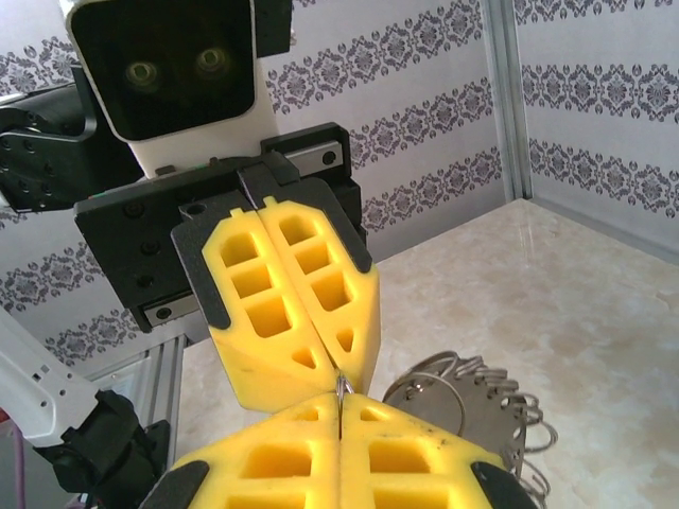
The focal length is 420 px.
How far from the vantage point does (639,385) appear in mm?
426

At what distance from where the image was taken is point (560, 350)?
49.3cm

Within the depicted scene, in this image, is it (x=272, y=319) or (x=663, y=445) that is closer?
(x=272, y=319)

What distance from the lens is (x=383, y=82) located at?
27.90 inches

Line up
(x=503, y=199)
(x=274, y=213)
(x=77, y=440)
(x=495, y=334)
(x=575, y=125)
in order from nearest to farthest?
(x=274, y=213) < (x=77, y=440) < (x=495, y=334) < (x=575, y=125) < (x=503, y=199)

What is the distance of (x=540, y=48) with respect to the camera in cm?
66.8

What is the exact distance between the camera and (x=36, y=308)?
0.70 metres

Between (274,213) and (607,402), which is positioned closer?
(274,213)

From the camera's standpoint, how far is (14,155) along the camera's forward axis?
21.2 centimetres

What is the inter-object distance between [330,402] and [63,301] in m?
0.78

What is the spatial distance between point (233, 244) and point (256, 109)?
53mm

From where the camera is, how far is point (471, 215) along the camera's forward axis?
2.857 ft

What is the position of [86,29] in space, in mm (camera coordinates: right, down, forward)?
(-56, -51, 91)

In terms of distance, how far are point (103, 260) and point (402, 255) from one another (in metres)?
0.68

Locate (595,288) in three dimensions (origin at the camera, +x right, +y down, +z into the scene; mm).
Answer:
(345, 40, 557)

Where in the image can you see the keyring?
[477, 407]

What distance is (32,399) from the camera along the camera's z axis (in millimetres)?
397

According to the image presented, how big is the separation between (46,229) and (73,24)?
697 millimetres
